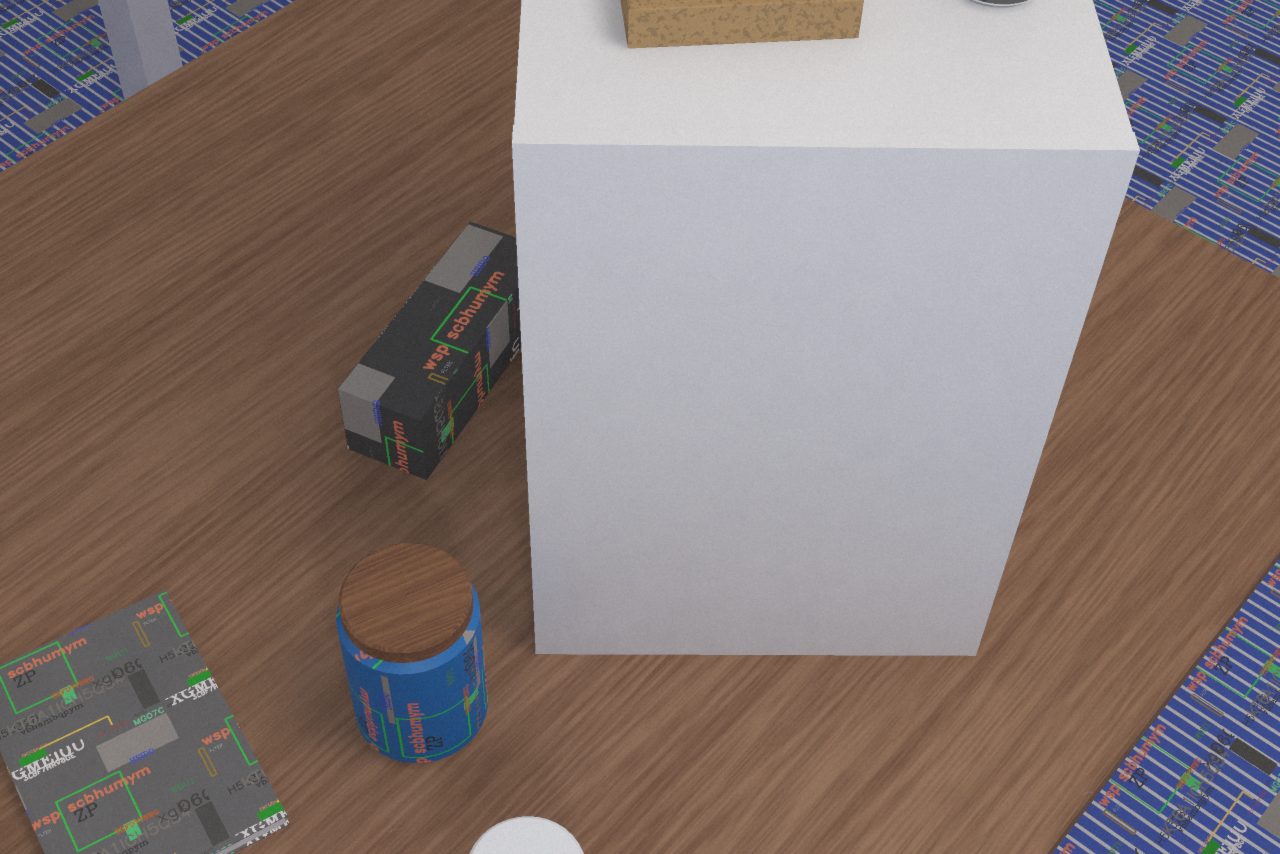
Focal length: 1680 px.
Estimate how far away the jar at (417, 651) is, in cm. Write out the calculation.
Physical size: about 8.5 cm
Edges: (345, 666), (482, 639)
Apparent size = sqrt((482 - 345)^2 + (666 - 639)^2) = 140 px
Depth = focal length * physical size / apparent size = 1680 * 8.5 / 140 = 102.0 cm
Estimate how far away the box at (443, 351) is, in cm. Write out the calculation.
Physical size: about 9.4 cm
Edges: (395, 317), (493, 386)
Apparent size = sqrt((493 - 395)^2 + (386 - 317)^2) = 120 px
Depth = focal length * physical size / apparent size = 1680 * 9.4 / 120 = 131.6 cm
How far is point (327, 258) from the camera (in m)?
1.40
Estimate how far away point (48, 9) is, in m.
2.73
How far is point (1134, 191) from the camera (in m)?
2.51
